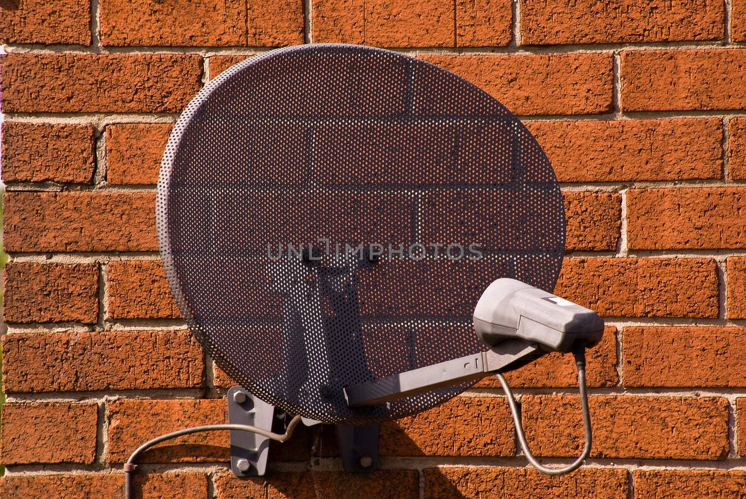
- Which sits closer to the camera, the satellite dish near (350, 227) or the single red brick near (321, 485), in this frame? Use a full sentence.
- The nearer to the camera, of the satellite dish near (350, 227) and the single red brick near (321, 485), is the satellite dish.
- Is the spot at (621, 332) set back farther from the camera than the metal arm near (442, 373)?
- Yes
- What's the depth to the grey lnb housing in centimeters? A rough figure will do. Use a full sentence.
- The distance from the camera to the grey lnb housing is 79 cm.
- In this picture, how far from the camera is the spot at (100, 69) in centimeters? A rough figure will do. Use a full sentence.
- Along the camera's viewing axis, the spot at (100, 69) is 122 cm out.
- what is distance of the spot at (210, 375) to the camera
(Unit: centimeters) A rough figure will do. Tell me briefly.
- The scene depth at the spot at (210, 375) is 121 cm.
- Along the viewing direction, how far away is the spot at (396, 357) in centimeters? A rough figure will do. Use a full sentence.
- Looking through the camera, the spot at (396, 357) is about 99 cm away.
